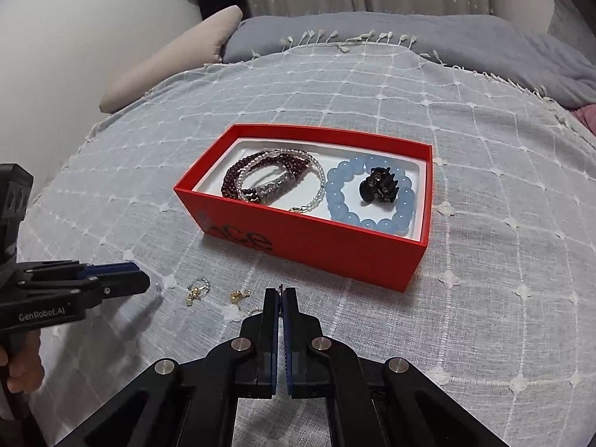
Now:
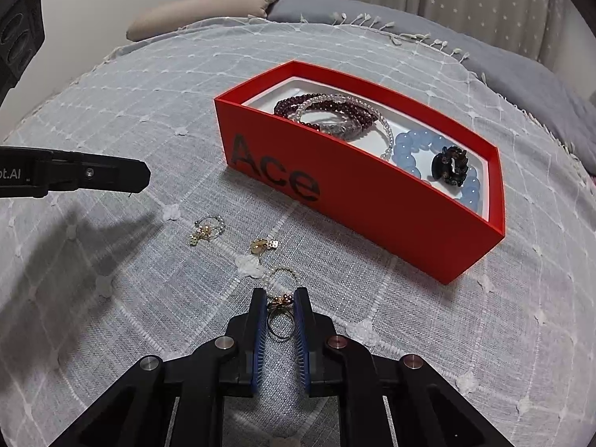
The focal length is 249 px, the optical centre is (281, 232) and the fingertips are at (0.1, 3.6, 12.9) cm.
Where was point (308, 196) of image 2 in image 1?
[266, 247]
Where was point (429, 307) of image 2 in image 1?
[386, 316]
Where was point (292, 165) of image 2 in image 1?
[245, 229]
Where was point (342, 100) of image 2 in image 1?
[278, 153]
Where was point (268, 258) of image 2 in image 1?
[245, 304]
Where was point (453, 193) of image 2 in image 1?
[388, 210]
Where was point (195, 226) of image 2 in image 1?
[188, 290]
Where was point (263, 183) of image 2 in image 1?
[233, 242]
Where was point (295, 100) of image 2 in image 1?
[241, 164]
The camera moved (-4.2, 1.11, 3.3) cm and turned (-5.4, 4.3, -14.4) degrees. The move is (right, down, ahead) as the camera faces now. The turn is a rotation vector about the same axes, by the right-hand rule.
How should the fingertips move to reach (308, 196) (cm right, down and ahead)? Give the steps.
Match in image 1: (266, 247)
Lens distortion: small
With the camera's turn undone = (266, 247) rotated by (5.4, -4.3, 14.4) degrees = (247, 217)
Parallax in x = 247 - 308 = -61 px
Pixels from centre = 247 - 281 = -34 px
Depth = (focal length · move right - pixels from centre · move ahead) / parallax = (249 · (-4.2) - (-34) · 3.3) / (-61) = (-1045.8 - (-112.2)) / (-61) = -933.6 / (-61) = 15.3 cm
Right of the camera = (x - centre x) · depth / focal length = (308 - 281) · 15.3 / 249 = 1.7 cm
Down from the camera = (y - centre y) · depth / focal length = (196 - 232) · 15.3 / 249 = -2.2 cm
Offset = (right, down, depth) - fingertips = (1.7, -2.2, 15.3) - (0.1, 3.6, 12.9) = (1.6, -5.8, 2.4) cm
Between the fingers? no
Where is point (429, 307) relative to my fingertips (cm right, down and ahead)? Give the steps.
Match in image 1: (386, 316)
Lens distortion: too large to triangulate
Estimated depth ≈ 11.9 cm
Right of the camera ≈ 8.4 cm
Down from the camera ≈ 4.3 cm
Offset = (right, down, depth) - fingertips = (8.4, 4.3, 11.9) - (0.1, 3.6, 12.9) = (8.3, 0.7, -1.0) cm
Between the fingers? no
